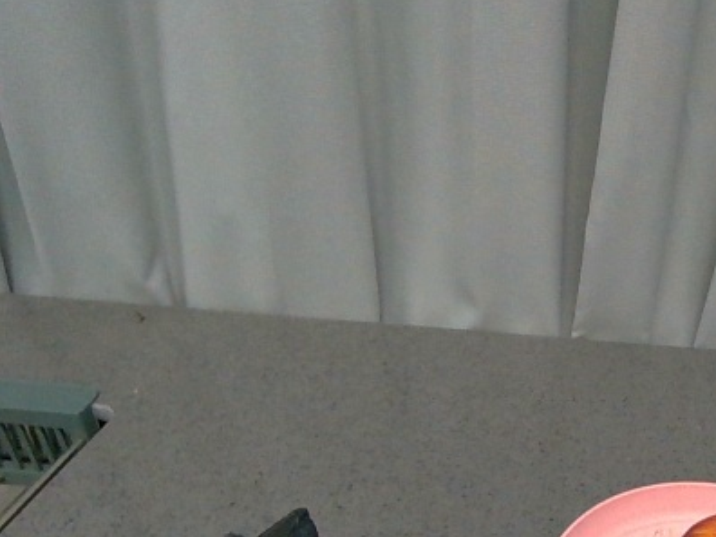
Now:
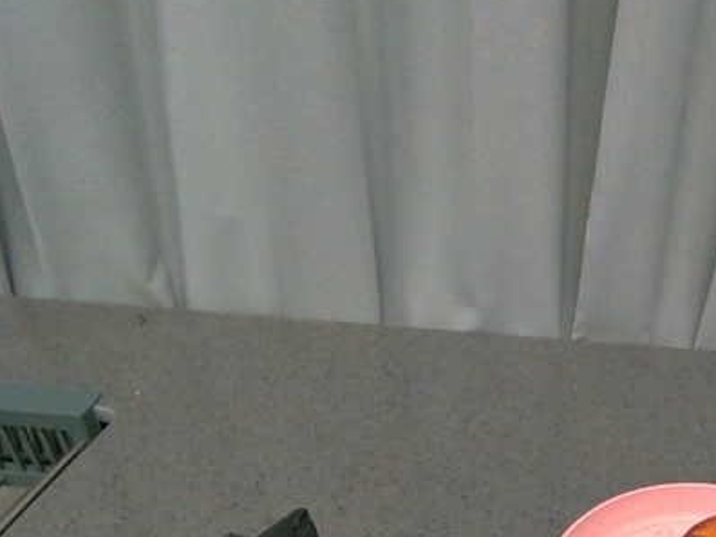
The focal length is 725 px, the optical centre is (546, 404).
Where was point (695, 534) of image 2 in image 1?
[695, 533]
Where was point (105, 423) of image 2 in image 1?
[104, 422]
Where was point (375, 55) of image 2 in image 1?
[374, 52]
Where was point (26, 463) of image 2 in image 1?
[24, 462]
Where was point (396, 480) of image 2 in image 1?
[396, 478]
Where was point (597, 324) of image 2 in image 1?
[597, 323]
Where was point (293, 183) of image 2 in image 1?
[292, 181]
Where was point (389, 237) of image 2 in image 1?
[389, 235]
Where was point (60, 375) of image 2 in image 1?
[58, 373]
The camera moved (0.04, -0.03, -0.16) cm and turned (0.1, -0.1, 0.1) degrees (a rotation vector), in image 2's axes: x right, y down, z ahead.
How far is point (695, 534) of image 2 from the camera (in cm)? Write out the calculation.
Same point in image 1: (695, 533)
Lens distortion: small
With the camera's turn undone = (695, 533) rotated by (-0.1, 0.1, -0.1) degrees = (697, 534)
Shift in x = 697 − 695 = 2 px, too small to triangulate
Estimated depth ≈ 40.5 cm
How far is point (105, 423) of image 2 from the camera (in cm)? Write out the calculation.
Same point in image 1: (104, 422)
Lens distortion: small
With the camera's turn undone = (104, 422) rotated by (-0.1, 0.1, -0.1) degrees = (106, 424)
Shift in x = 106 − 105 = 1 px, too small to triangulate
Estimated depth ≈ 61.4 cm
